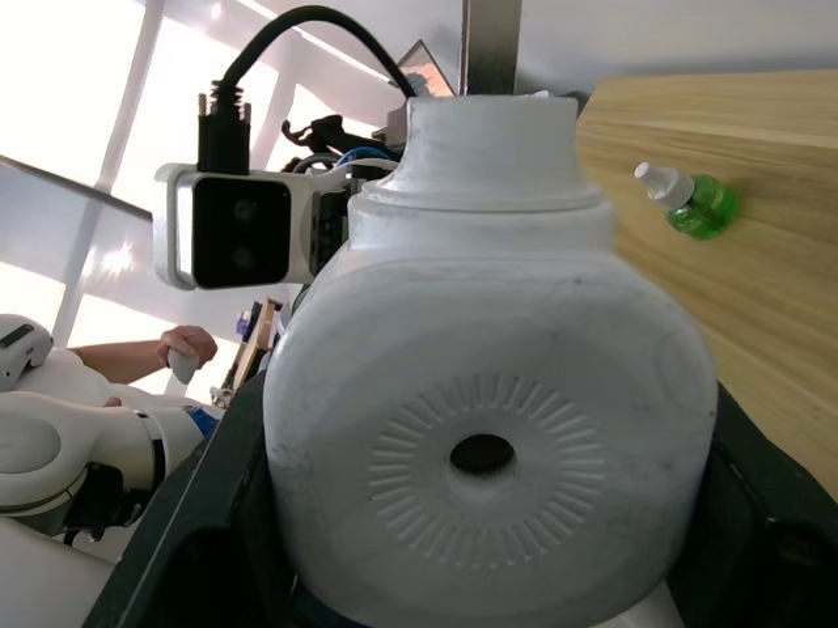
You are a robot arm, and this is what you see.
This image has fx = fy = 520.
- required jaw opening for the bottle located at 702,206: 3.6 cm
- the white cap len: 4.1 cm
